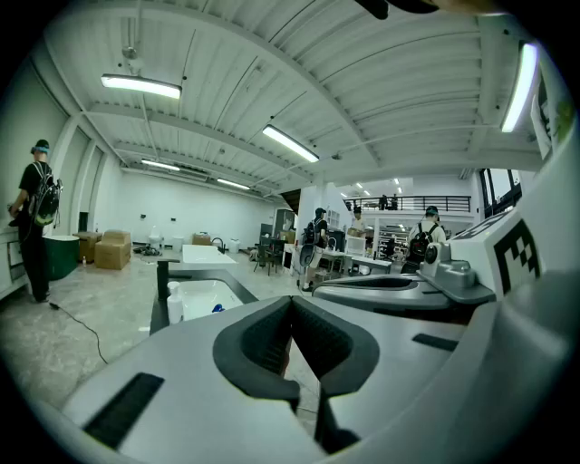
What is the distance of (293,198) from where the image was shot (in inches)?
200.91

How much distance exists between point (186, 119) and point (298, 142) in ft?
7.495

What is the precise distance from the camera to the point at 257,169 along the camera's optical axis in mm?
4246

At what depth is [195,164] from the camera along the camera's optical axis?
347.8 cm

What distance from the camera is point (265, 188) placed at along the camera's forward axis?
17.528ft

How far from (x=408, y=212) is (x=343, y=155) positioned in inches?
113.04

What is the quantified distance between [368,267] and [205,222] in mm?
5554

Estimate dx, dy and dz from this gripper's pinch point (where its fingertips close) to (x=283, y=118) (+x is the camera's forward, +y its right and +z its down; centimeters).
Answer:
(189.0, -12.0, -201.6)

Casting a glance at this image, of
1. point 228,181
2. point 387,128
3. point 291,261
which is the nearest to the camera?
point 387,128

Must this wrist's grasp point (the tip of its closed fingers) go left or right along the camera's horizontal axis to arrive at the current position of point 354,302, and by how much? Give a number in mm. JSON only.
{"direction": "right", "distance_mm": 40}

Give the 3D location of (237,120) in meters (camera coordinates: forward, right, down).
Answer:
(2.053, -0.960, -2.056)

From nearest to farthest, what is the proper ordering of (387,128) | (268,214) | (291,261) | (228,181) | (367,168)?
(387,128), (367,168), (291,261), (228,181), (268,214)

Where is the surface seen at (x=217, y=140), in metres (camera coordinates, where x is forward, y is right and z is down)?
(2.378, -1.496, -1.878)

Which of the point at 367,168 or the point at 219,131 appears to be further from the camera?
the point at 367,168

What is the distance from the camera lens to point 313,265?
2.935 metres

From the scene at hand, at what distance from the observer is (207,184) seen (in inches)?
182.03

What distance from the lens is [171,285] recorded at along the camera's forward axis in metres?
0.333

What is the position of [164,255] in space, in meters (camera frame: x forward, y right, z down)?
(3.319, -3.833, 0.751)

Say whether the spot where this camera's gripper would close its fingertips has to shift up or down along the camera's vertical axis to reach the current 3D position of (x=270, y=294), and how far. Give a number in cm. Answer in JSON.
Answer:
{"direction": "down", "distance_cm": 119.8}

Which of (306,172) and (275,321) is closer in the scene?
(275,321)

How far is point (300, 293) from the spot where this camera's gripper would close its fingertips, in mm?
2951

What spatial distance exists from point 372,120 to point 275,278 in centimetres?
388.5

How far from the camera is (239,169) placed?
13.865 feet

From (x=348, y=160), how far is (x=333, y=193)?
5.220ft

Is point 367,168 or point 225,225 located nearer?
point 367,168

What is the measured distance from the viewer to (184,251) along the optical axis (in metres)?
2.138

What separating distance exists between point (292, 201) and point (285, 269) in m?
2.541
